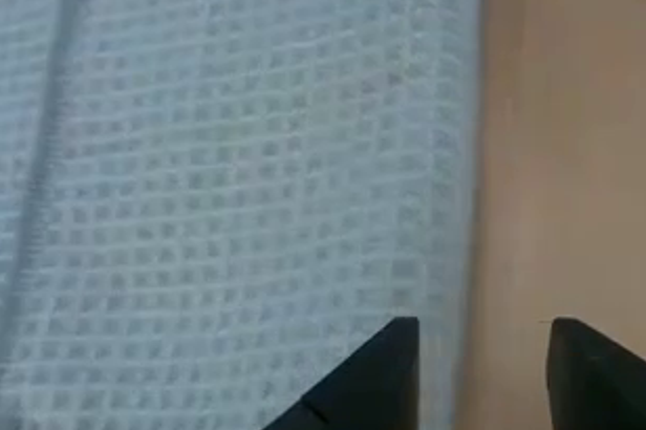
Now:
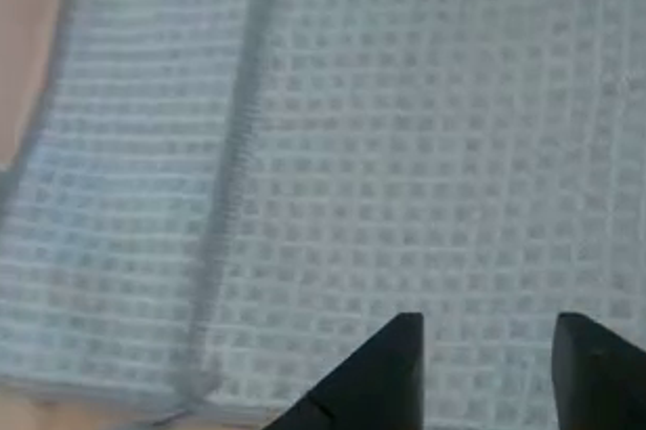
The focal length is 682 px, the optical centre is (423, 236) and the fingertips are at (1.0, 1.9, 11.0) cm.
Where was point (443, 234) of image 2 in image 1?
[244, 243]
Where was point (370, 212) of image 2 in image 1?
[173, 230]
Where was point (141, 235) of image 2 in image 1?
out of view
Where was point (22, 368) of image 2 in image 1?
out of view
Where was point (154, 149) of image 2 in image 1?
out of view
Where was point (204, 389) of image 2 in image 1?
out of view
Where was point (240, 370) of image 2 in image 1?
[40, 409]
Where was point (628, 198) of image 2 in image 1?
[412, 184]
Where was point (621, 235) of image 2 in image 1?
[406, 222]
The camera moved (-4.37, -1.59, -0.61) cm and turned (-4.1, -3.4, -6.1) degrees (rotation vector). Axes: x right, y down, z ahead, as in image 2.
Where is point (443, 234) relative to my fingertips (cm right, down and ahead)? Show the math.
In image 1: (244, 243)
Lens distortion: small
With the camera's turn undone = (244, 243) rotated by (4.1, 3.4, 6.1) degrees = (289, 178)
Shift in x = 289 - 443 = -154 px
Pixels from centre = 289 - 423 = -134 px
Depth = (focal length * move right - pixels from centre * move ahead) / shift = (682 * (-4.37) - (-134) * (-0.61)) / (-154) = (-2980.34 - 81.74) / (-154) = -3062.08 / (-154) = 19.9 cm
Right of the camera = (x - centre x) * depth / focal length = (443 - 423) * 19.9 / 682 = 0.6 cm
Down from the camera = (y - centre y) * depth / focal length = (234 - 236) * 19.9 / 682 = -0.1 cm
Offset = (right, down, depth) - fingertips = (0.6, -0.1, 19.9) - (1.0, 1.9, 11.0) = (-0.4, -2.0, 8.9) cm
Between the fingers? no
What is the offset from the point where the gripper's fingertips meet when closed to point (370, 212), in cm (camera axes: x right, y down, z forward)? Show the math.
In image 1: (173, 230)
Lens distortion: small
With the camera's turn undone = (173, 230) rotated by (4.1, 3.4, 6.1) degrees = (221, 158)
Shift in x = 221 - 370 = -149 px
Pixels from centre = 221 - 423 = -202 px
Depth = (focal length * move right - pixels from centre * move ahead) / shift = (682 * (-4.37) - (-202) * (-0.61)) / (-149) = (-2980.34 - 123.22) / (-149) = -3103.56 / (-149) = 20.8 cm
Right of the camera = (x - centre x) * depth / focal length = (370 - 423) * 20.8 / 682 = -1.6 cm
Down from the camera = (y - centre y) * depth / focal length = (212 - 236) * 20.8 / 682 = -0.7 cm
Offset = (right, down, depth) - fingertips = (-1.6, -0.7, 20.8) - (1.0, 1.9, 11.0) = (-2.6, -2.6, 9.8) cm
Between the fingers? no
